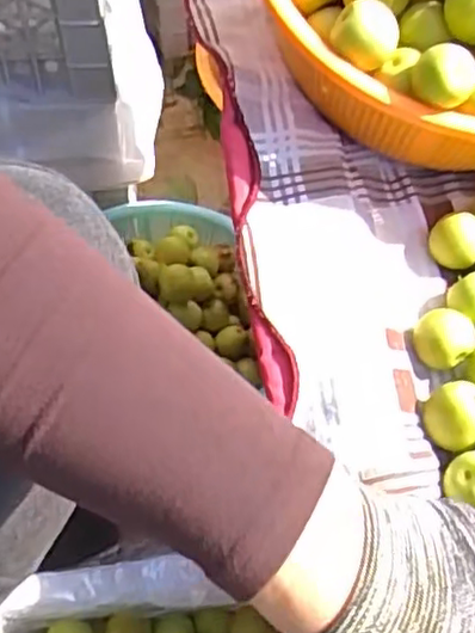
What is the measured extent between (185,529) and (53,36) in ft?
1.633

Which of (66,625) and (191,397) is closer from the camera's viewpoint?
(191,397)

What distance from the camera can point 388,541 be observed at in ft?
0.902

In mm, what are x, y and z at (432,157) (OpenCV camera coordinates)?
(120, -98, 463)

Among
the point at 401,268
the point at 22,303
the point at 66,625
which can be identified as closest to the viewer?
the point at 22,303

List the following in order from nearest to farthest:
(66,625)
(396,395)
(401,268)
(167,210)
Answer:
(396,395) → (401,268) → (66,625) → (167,210)

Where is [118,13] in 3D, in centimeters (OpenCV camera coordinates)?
(-10.2, -26.1, 65.8)

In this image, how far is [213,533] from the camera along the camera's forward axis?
26.0 centimetres

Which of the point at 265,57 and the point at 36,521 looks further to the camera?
the point at 265,57

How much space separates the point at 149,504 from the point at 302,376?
15.1 centimetres

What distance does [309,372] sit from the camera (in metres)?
0.398

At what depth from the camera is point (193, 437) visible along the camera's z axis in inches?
10.54

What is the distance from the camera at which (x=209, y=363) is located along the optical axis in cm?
28.6

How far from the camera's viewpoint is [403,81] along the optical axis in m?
0.409

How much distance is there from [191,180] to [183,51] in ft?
0.739

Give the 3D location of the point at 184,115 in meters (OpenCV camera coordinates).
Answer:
(-0.068, -0.259, 0.982)

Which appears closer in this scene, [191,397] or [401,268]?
[191,397]

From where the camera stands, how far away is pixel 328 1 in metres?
0.433

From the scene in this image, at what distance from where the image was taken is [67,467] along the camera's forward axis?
0.270 meters

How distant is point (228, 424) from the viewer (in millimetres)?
273

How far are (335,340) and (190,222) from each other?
1.441ft

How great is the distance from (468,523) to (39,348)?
6.97 inches
